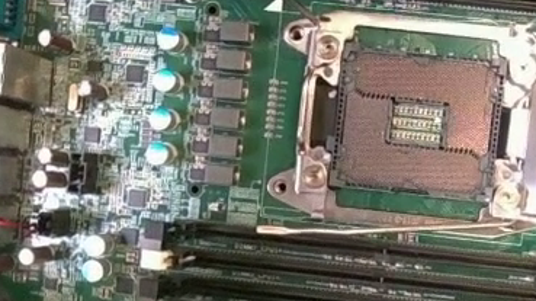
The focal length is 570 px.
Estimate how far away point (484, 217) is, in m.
0.208
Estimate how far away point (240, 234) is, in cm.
20.9
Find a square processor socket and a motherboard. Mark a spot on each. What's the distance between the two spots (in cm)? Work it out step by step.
Square processor socket: pixel (417, 117), depth ≈ 20.9 cm
Motherboard: pixel (453, 170), depth ≈ 20.8 cm
Gap in the image plane ≈ 2.4 cm
Depth gap = 20.9 - 20.8 = 0.1 cm
Total distance = sqrt(gap in the image plane^2 + depth gap^2) = sqrt(2.4^2 + 0.1^2) = 2.4 cm
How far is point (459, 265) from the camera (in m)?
0.209
